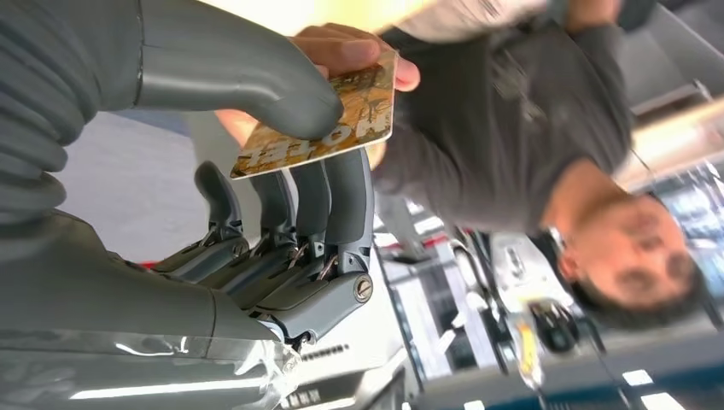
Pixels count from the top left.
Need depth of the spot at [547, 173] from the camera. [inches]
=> 23.8 in
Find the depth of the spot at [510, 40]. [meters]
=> 0.659 m
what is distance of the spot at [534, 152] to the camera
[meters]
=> 0.611 m
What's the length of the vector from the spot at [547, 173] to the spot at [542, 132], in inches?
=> 2.8 in
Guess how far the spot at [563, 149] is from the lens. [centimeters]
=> 60.5 cm
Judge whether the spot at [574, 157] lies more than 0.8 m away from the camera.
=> No
